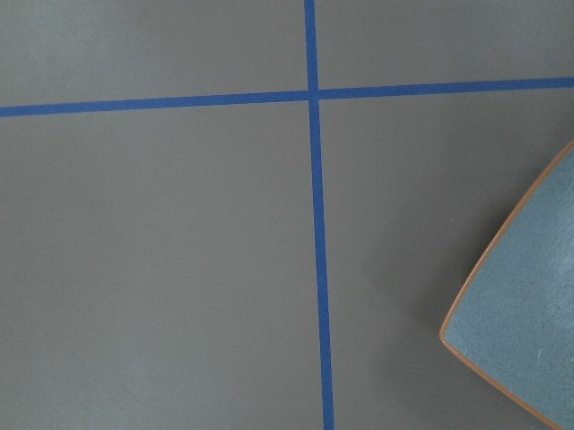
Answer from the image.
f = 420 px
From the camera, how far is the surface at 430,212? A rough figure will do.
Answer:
I'd say 0.41 meters.
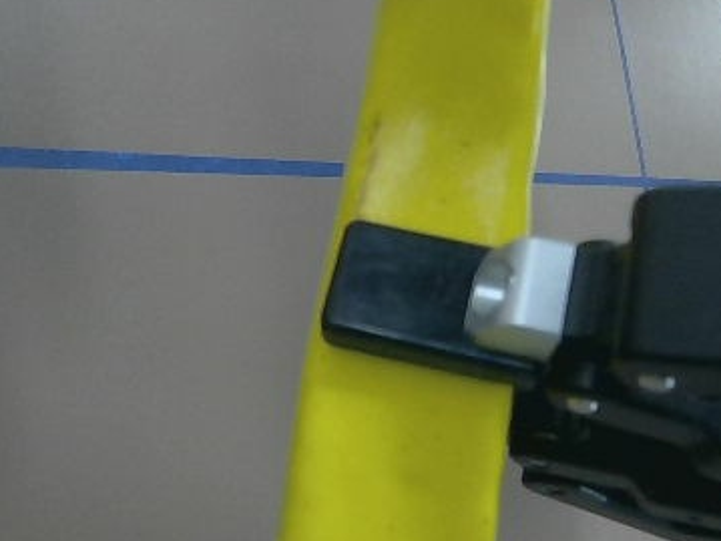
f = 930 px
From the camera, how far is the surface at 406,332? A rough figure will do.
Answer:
I'd say 0.15 meters.
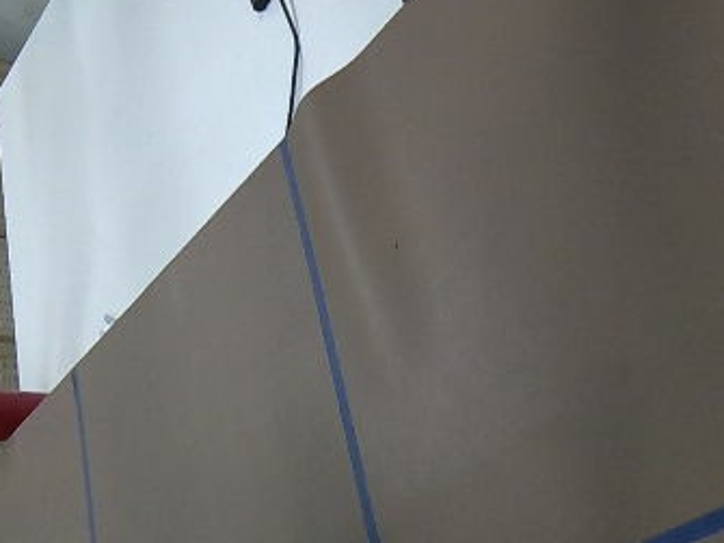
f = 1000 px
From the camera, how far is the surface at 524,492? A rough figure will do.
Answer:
I'd say 0.55 meters.
